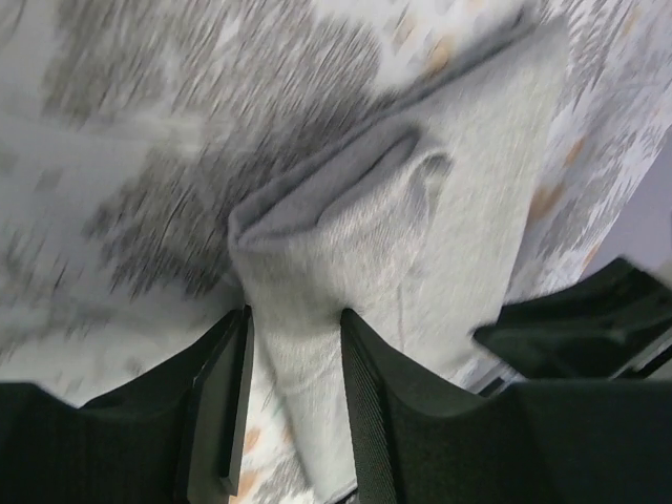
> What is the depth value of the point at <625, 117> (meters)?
Looks like 0.372 meters.
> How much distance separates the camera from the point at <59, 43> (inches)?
Roughly 2.9 inches.
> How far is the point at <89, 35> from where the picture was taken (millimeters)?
It's roughly 76 millimeters from the lens.
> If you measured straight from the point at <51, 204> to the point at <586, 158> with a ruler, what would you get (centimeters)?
The distance is about 36.8 centimeters.
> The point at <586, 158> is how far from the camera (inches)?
Estimated at 13.9 inches.
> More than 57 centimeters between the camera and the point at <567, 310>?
no
